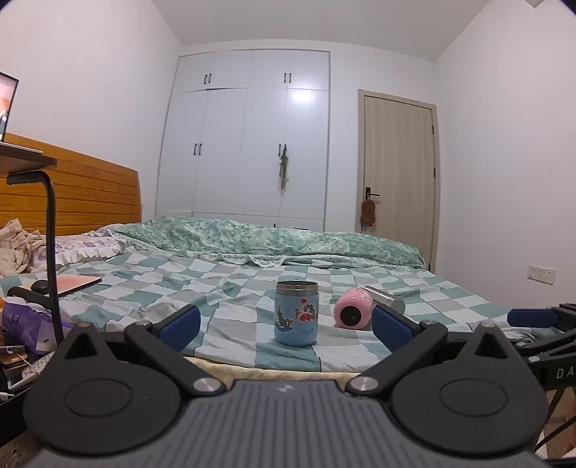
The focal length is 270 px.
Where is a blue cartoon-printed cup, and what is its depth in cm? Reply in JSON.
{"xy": [296, 313], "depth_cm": 45.5}
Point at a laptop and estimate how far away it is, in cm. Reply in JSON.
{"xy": [77, 284], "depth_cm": 61.8}
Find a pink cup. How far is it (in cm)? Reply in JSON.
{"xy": [352, 309], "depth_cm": 54.5}
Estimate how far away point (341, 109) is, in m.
2.45
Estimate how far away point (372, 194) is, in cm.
249.2
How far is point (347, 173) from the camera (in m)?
2.49
